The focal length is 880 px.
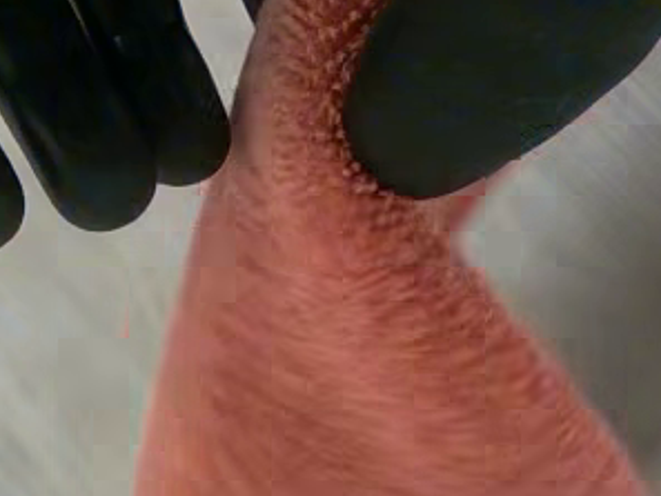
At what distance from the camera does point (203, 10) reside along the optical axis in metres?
0.57

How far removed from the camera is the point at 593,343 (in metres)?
0.58

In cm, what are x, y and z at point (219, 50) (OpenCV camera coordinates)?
(-7.3, -13.0, 56.5)

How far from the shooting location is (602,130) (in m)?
0.59

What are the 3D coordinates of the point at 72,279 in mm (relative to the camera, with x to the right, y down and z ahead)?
(-165, 20, 544)

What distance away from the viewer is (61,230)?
545 millimetres

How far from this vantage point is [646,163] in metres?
0.59

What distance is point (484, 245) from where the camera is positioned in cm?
57.9

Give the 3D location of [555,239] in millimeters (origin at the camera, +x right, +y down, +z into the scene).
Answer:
(141, -6, 584)

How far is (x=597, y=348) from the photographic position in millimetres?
582

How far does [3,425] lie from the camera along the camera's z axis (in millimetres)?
532

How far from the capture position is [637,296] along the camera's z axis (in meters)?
0.59
